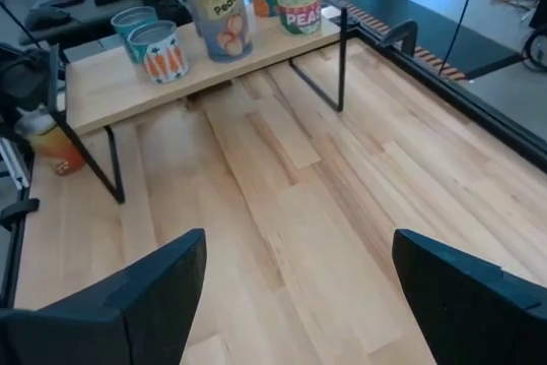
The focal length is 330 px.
> Which would survive longer if the image were gradually cropped from the right: the orange can near (51, 145) or the blue-sided can near (152, 39)?
The orange can
> Pulling the blue-sided can near (152, 39) to centre it in the picture: is the trailing edge its left or right side?
Left
